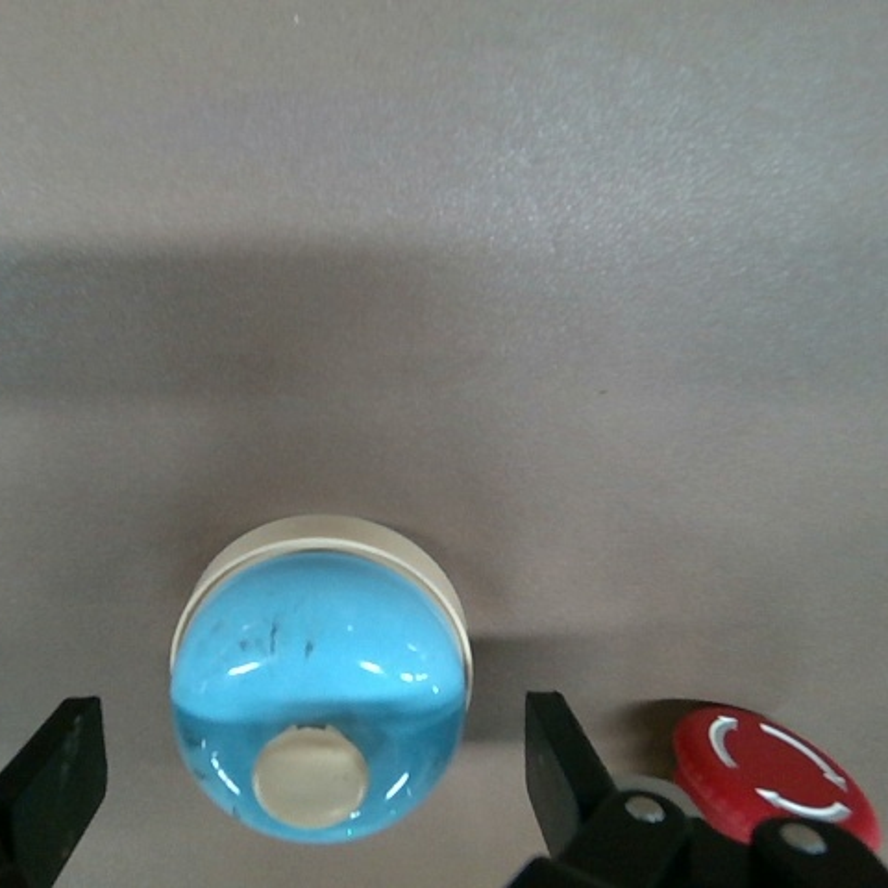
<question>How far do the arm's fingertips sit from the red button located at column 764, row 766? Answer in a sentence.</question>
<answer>The distance separating the red button located at column 764, row 766 from the fingertips is 10 cm.</answer>
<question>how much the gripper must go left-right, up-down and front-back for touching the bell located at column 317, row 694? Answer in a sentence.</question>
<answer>I can touch the bell located at column 317, row 694 with my fingertips by moving 0 cm right, 2 cm up and 4 cm back.</answer>
